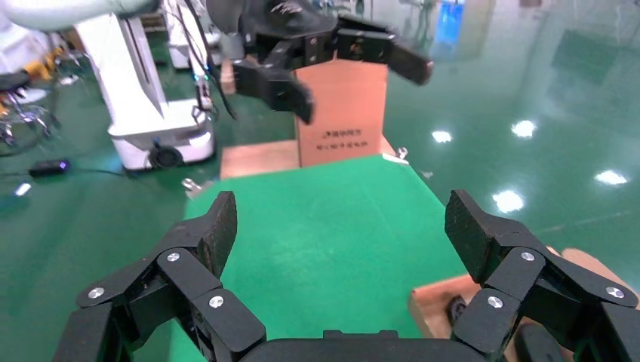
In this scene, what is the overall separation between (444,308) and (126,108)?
75.64 inches

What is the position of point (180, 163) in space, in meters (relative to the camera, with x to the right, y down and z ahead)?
(-0.866, -0.131, 2.001)

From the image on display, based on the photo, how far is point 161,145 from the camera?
191.7cm

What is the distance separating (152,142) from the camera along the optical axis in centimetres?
190.2

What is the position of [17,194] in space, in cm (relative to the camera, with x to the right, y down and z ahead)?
(-172.7, 5.4, 185.1)

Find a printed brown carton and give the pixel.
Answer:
[343,124]

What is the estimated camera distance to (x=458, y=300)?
0.540 metres

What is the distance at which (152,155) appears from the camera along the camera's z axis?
191.8cm

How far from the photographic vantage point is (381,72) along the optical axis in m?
1.281

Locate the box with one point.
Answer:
[442, 297]

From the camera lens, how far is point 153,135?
1.871 meters

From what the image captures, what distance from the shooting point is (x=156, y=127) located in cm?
185.8

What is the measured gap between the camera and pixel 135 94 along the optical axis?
70.57 inches
